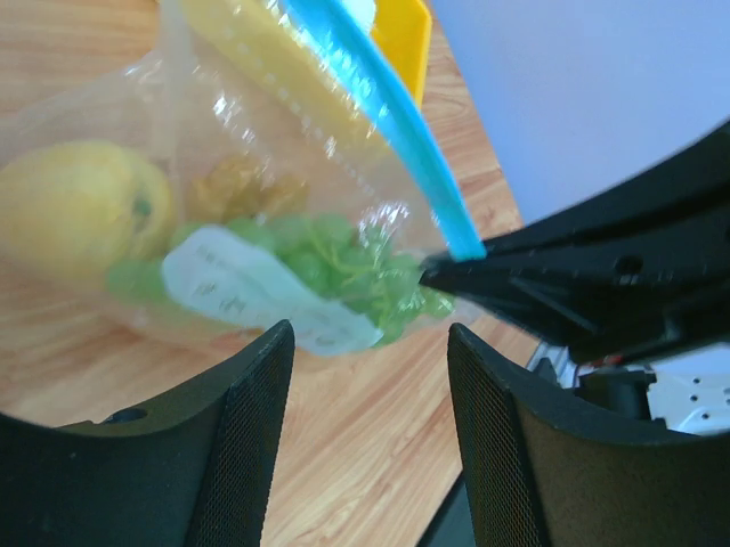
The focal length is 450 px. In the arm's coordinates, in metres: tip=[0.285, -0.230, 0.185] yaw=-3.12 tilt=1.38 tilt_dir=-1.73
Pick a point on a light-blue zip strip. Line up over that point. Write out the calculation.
Light-blue zip strip: pixel (356, 62)
Going straight down, the gripper lands at: (171, 401)
Gap right in the picture ≈ -0.035 m (measured parallel to the ground, though from here the point appears right of the landing spot)
Gap up in the picture ≈ 0.076 m
Picture right, in the arm's axes = (cos(yaw), sin(yaw)) = (cos(-3.12), sin(-3.12)) = (-1.000, -0.022)
Picture up, in the arm's axes = (-sin(yaw), cos(yaw)) = (0.022, -1.000)
Move = gap right × picture right + gap up × picture up = -0.035 × (-1.000, -0.022) + 0.076 × (0.022, -1.000) = (0.037, -0.075) m
Target = tip + move = (0.285, -0.230) + (0.037, -0.075) = (0.322, -0.305) m
Length of the move = √(0.037² + (-0.075)²) = 0.084 m
Lined up before the move (within 0.02 m)? 0.084 ≥ 0.02, so no
